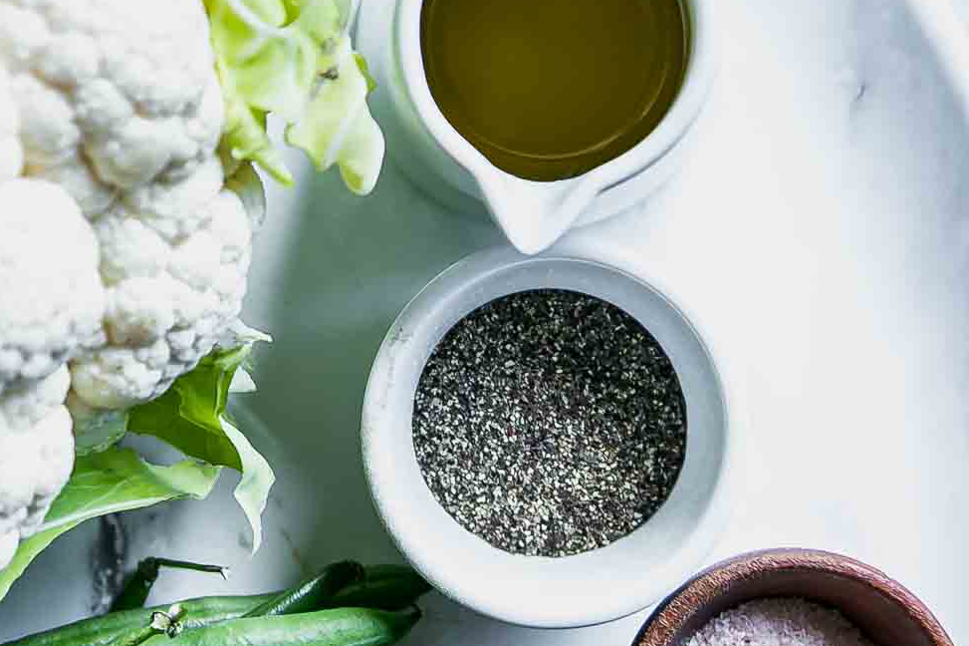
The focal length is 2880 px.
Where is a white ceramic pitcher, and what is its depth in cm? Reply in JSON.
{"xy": [448, 145], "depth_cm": 46.2}
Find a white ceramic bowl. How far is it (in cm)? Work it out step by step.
Pixel: (586, 570)
Endpoints: (435, 277), (646, 602)
Span in the image = √((646 − 435)² + (602 − 277)²) = 387 px
True span ≈ 6.4 cm
Depth = focal length × true span ÷ span in the image = 2880 × 6.4 ÷ 387 = 47.6 cm
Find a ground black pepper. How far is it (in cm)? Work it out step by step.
Pixel: (549, 424)
Endpoints: (417, 391), (683, 457)
Span in the image = √((683 − 417)² + (457 − 391)²) = 274 px
True span ≈ 4.6 cm
Depth = focal length × true span ÷ span in the image = 2880 × 4.6 ÷ 274 = 48.4 cm
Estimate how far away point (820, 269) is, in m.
0.50
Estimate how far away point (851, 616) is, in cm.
48.9
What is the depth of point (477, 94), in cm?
48.3
